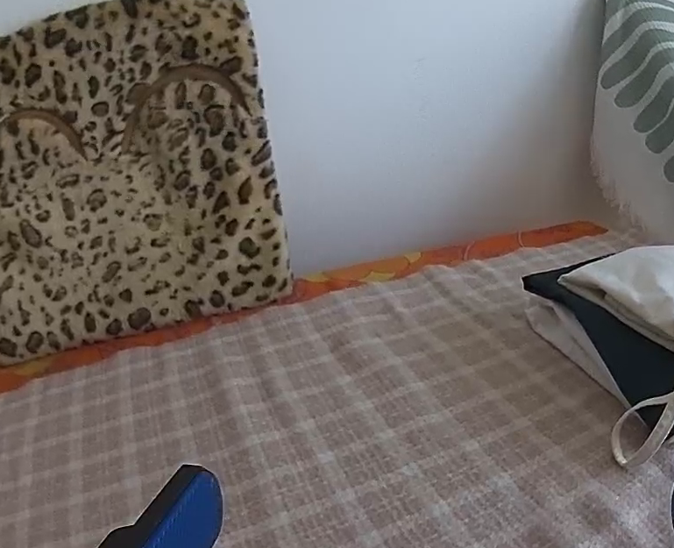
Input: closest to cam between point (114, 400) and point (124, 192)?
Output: Point (114, 400)
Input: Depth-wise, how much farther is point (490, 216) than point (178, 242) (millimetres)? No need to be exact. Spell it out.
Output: Two hundred thirty-five millimetres
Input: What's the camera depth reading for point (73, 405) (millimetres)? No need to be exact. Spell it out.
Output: Four hundred forty-five millimetres
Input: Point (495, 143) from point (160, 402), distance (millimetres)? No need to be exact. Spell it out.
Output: Five hundred eighty-five millimetres
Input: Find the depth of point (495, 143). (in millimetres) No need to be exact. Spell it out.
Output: Seven hundred sixty-two millimetres
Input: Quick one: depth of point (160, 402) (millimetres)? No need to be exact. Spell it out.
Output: Four hundred forty-two millimetres
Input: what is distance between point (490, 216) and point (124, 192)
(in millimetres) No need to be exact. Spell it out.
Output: Five hundred thirty millimetres
